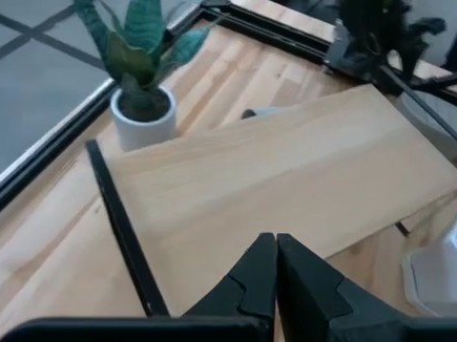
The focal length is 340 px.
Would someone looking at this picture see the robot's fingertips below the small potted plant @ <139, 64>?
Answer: yes
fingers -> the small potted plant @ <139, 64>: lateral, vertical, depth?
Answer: 14.4 cm left; 6.0 cm up; 33.4 cm forward
